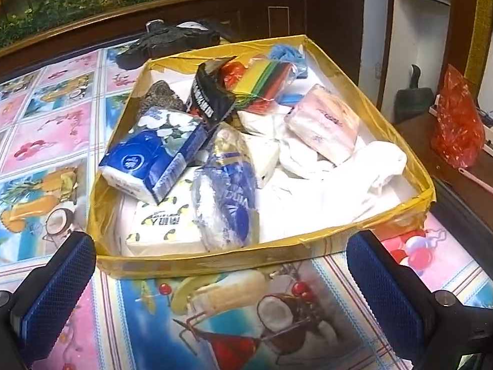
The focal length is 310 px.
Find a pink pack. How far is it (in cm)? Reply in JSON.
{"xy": [320, 119], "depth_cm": 21.7}
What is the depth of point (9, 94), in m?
0.537
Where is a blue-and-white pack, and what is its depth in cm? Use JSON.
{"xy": [145, 164], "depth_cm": 21.3}
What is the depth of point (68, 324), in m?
0.165
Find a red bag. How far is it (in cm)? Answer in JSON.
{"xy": [459, 137], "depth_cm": 76.7}
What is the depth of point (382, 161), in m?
0.190
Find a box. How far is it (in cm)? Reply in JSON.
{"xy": [409, 214], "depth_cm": 16.1}
